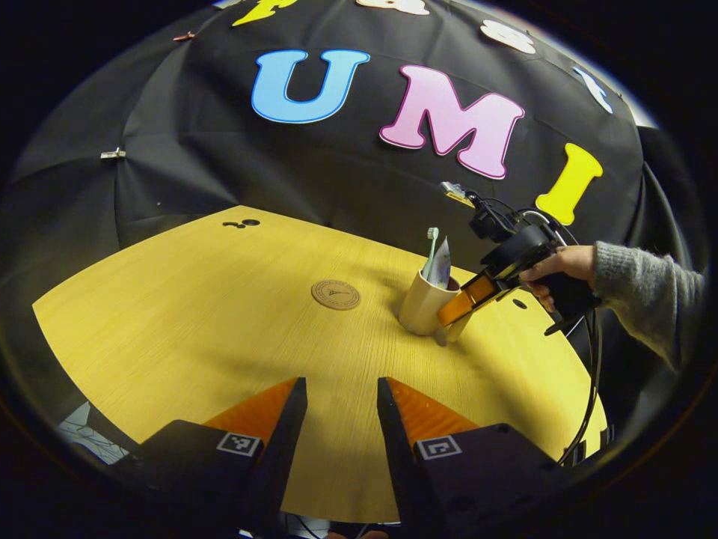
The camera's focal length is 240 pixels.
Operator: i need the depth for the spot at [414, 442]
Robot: around 76mm
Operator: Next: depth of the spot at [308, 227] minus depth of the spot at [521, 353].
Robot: around 321mm
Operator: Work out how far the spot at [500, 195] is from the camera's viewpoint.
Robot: around 570mm
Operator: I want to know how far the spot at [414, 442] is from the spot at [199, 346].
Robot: around 281mm
